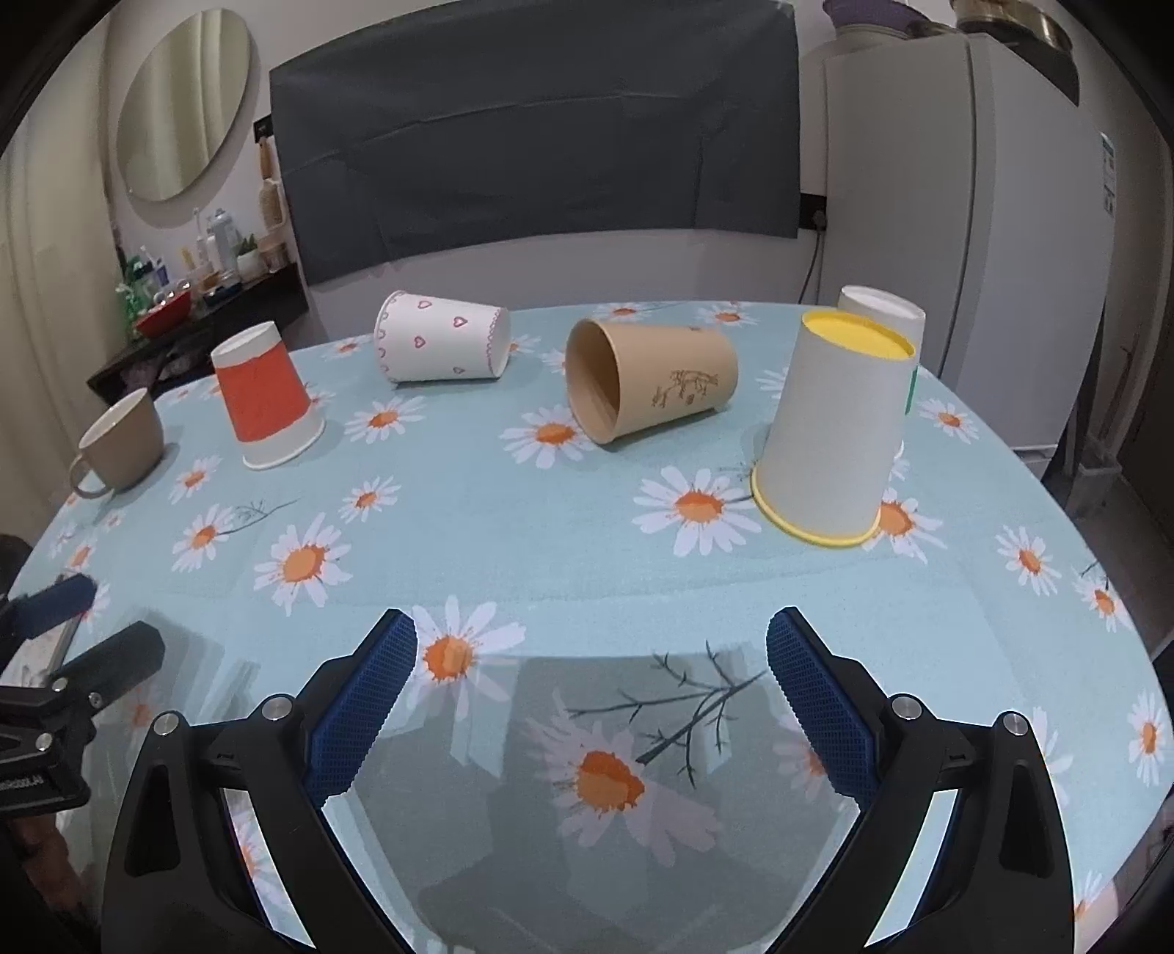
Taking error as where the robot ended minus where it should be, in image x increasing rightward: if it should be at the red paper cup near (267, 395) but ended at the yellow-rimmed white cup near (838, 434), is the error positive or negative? positive
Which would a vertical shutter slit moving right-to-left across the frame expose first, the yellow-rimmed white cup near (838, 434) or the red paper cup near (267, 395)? the yellow-rimmed white cup
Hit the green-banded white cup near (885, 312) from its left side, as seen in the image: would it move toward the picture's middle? no
